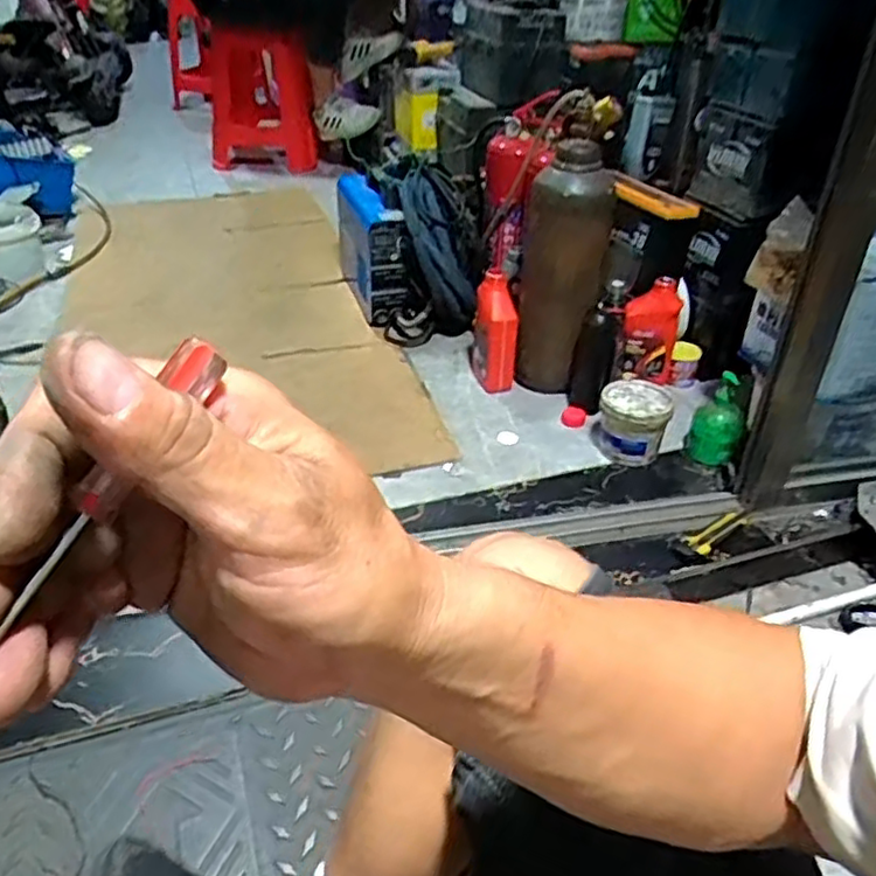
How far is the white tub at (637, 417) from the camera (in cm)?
130.2
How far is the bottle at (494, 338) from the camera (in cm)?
146.1
